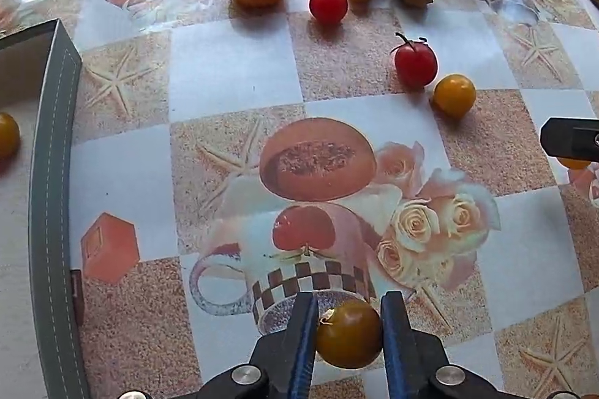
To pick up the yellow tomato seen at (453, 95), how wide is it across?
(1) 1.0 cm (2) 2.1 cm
(2) 2.1 cm

